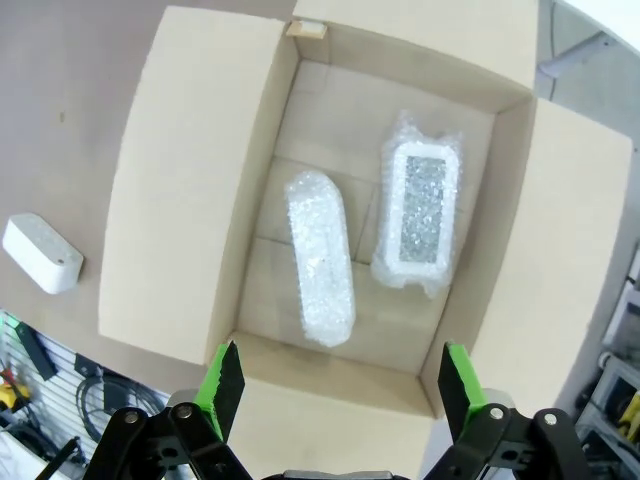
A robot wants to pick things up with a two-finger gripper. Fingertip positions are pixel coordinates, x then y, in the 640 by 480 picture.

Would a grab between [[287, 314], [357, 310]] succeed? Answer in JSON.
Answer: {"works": false, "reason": "off_balance"}

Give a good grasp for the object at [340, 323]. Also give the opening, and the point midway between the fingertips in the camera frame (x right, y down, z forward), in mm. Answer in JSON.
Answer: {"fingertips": [[290, 259], [359, 252]], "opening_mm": 72, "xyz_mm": [4, 7, 375]}

